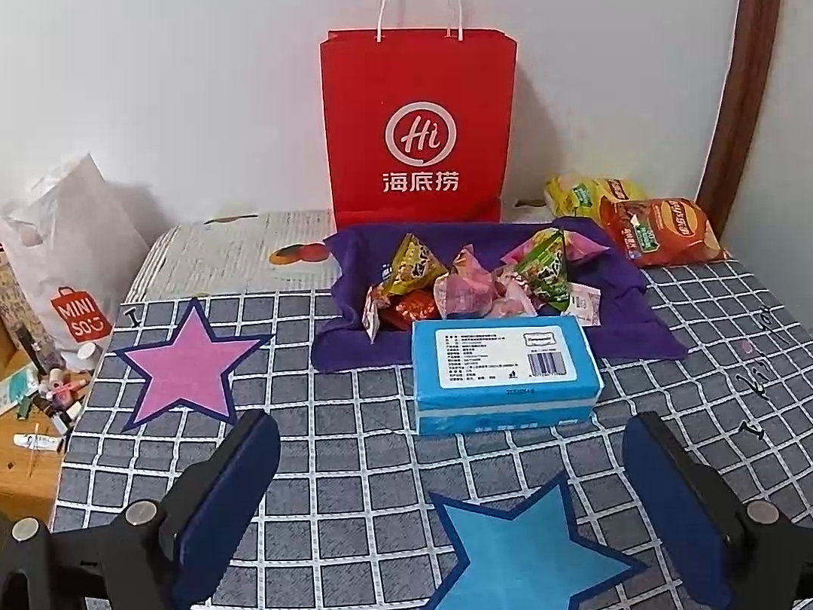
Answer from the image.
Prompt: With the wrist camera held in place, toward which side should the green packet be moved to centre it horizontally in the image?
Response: left

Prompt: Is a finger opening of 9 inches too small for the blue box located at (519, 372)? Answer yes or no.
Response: no

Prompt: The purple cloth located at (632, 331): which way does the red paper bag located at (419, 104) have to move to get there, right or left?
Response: right

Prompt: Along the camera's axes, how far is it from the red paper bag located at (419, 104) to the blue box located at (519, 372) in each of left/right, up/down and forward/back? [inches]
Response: right by 3.6 inches, down by 11.0 inches and back by 5.1 inches

